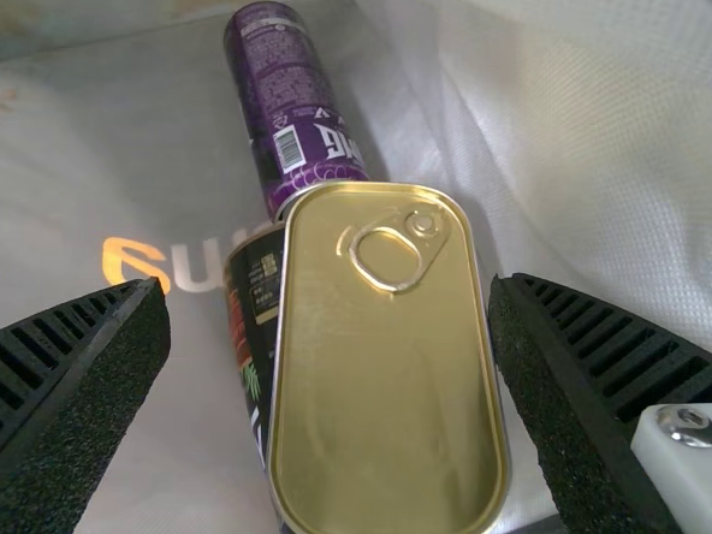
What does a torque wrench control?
How tightly a fastener is turned

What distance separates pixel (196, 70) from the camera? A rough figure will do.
approx. 33 cm

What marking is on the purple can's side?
It has a white barcode label along with pale printed lettering.

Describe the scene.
A gold rectangular tin with a pull ring sits between two dark gripper fingers. Behind and beneath it are a purple can and a dark printed can. They all rest on a pale, fabric-like surface with orange and white lettering.

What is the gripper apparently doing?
Picking up a tin

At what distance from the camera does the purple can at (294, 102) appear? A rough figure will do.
approx. 26 cm

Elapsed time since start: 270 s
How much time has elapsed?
270 seconds have elapsed since the start.

